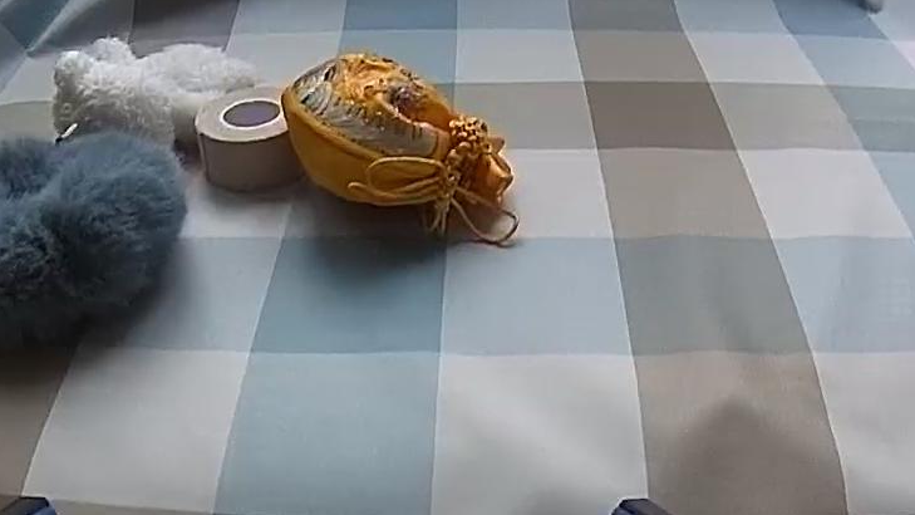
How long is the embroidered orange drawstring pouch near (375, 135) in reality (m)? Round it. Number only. 0.09
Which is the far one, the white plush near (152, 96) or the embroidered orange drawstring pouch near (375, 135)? white plush
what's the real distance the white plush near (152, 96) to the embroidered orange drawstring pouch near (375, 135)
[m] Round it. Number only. 0.11
